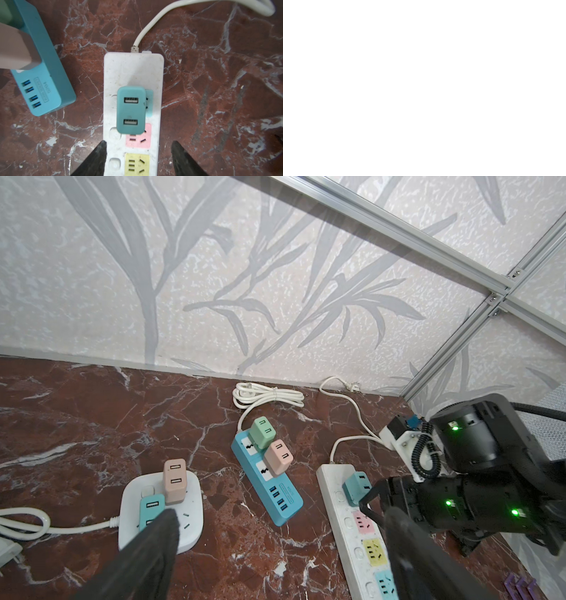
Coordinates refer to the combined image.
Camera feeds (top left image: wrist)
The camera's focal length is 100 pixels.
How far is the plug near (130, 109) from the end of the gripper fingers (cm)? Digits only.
3.4
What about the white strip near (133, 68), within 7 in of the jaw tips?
yes
